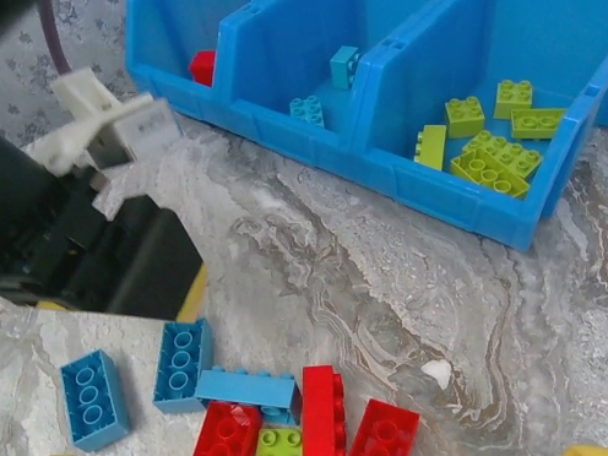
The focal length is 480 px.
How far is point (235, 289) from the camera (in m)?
0.390
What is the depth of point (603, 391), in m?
0.302
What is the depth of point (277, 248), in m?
0.410
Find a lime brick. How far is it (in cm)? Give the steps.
Location: (463, 113)
Edges: (448, 119), (483, 114)
Span in the image = sqrt((483 - 448)^2 + (119 - 114)^2) = 35 px
True span ≈ 3.2 cm
Distance from the camera = focal length * true span / span in the image = 480 * 3.2 / 35 = 43.9 cm
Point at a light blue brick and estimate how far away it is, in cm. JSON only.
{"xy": [188, 343], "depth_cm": 33.9}
